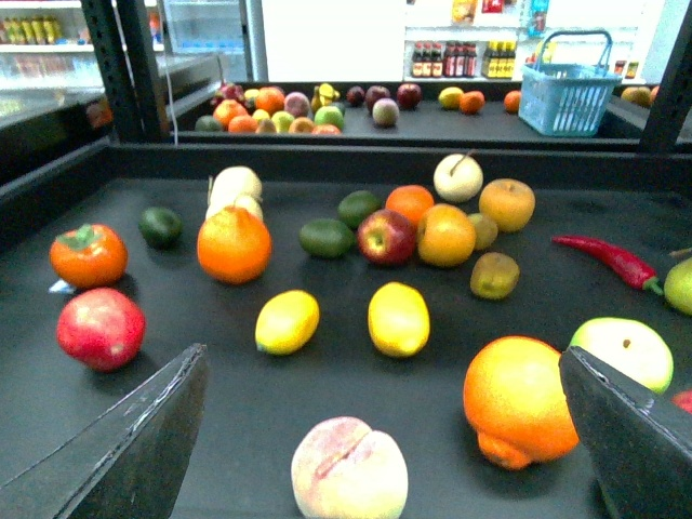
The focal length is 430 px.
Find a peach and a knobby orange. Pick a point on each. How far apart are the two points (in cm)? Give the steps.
Peach: at (349, 471), depth ≈ 27.6 cm
Knobby orange: at (522, 400), depth ≈ 31.9 cm
Offset across the image ≈ 13.3 cm
Depth offset = 31.9 - 27.6 = 4.3 cm
Total distance = sqrt(offset across the image^2 + depth offset^2) = sqrt(13.3^2 + 4.3^2) = 14.0 cm
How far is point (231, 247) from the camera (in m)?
0.559
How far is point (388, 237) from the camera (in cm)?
60.5
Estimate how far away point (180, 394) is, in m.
0.083
